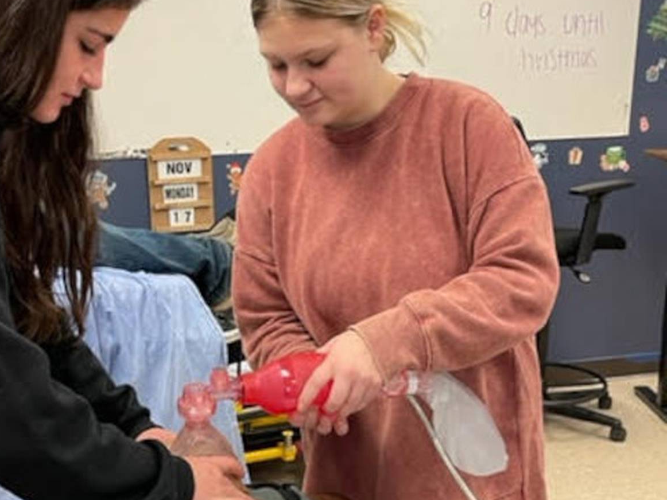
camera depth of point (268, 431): 397 centimetres
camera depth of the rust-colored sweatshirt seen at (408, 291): 218 centimetres
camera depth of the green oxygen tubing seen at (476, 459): 224 centimetres
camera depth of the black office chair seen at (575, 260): 425 centimetres
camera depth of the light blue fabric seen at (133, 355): 322 centimetres
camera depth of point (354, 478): 232 centimetres
